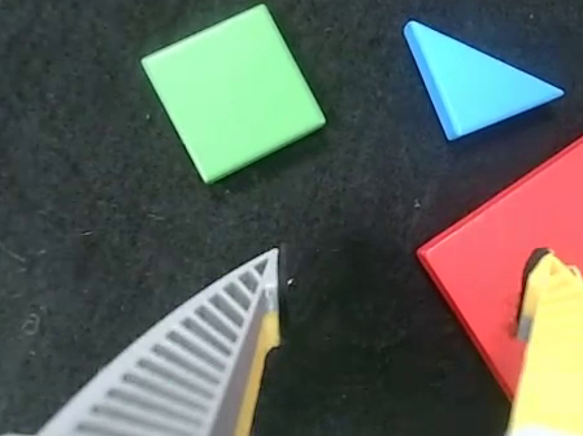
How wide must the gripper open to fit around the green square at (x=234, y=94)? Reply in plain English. The physical width of the green square at (x=234, y=94) comes out to 1.4 inches.
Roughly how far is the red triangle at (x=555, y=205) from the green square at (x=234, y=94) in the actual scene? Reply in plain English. The direct distance between the red triangle at (x=555, y=205) and the green square at (x=234, y=94) works out to 3.5 inches.
